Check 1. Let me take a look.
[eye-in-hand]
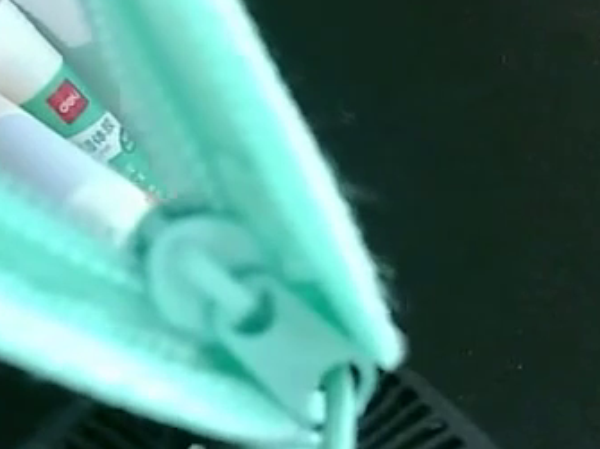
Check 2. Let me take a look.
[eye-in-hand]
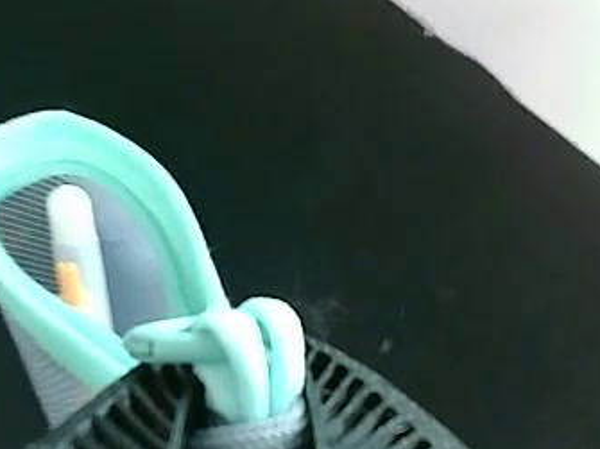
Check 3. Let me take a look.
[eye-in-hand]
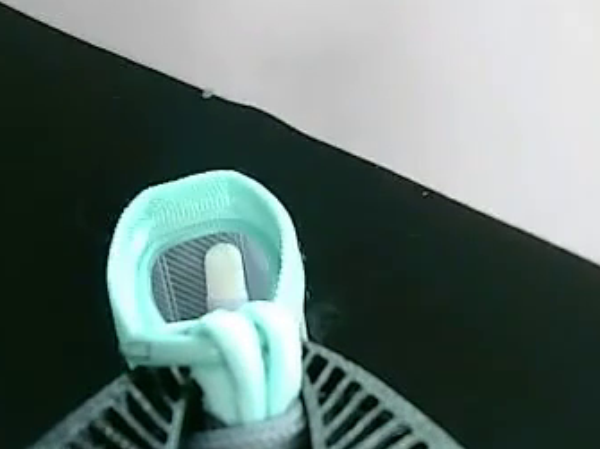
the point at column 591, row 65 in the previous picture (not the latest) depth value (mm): 532
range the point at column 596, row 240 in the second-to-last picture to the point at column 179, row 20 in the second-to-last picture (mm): 318
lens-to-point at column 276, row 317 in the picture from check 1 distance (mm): 93
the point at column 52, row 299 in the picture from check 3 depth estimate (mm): 498
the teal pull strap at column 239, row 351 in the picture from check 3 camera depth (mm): 108
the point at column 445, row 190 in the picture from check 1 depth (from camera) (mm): 307
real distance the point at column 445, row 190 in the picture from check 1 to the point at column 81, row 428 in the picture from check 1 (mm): 226
